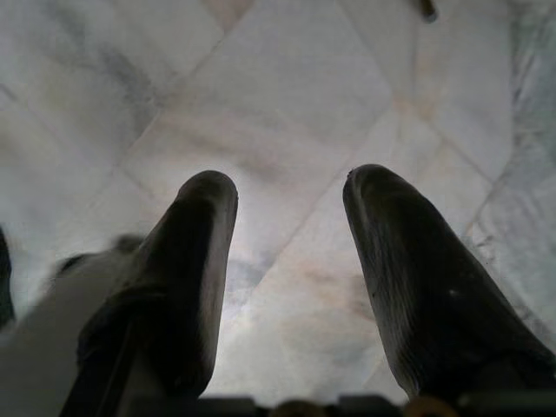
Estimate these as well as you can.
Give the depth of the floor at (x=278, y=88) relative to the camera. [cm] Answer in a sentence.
Relative to the camera, the floor at (x=278, y=88) sits at a depth of 66.1 centimetres.
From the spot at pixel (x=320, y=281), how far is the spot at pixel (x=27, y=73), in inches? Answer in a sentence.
The estimated distance from the spot at pixel (x=27, y=73) to the spot at pixel (x=320, y=281) is 24.2 inches.
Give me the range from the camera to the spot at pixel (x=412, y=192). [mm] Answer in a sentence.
The range from the camera to the spot at pixel (x=412, y=192) is 76 millimetres.
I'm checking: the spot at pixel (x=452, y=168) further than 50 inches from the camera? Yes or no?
no
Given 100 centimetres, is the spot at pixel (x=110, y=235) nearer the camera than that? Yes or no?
yes
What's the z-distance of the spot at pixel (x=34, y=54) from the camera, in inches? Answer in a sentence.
The distance from the camera to the spot at pixel (x=34, y=54) is 22.1 inches.
